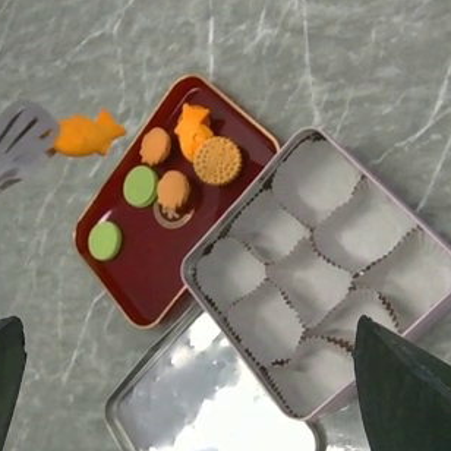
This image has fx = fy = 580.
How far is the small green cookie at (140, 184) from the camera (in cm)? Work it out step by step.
Physical size ≈ 4.5 cm
Edge pixels: (140, 166), (140, 207)
Size in the image = 207 − 166 = 41 px
Depth = focal length × physical size ÷ size in the image = 580 × 4.5 ÷ 41 = 63.7 cm
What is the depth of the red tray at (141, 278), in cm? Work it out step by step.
Physical size ≈ 24.0 cm
Edge pixels: (108, 290), (236, 106)
Size in the image = √((236 − 108)² + (290 − 106)²) = 224 px
Depth = focal length × physical size ÷ size in the image = 580 × 24.0 ÷ 224 = 62.1 cm
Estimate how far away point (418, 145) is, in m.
0.484
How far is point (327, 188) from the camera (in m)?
0.503
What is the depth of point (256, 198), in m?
0.518
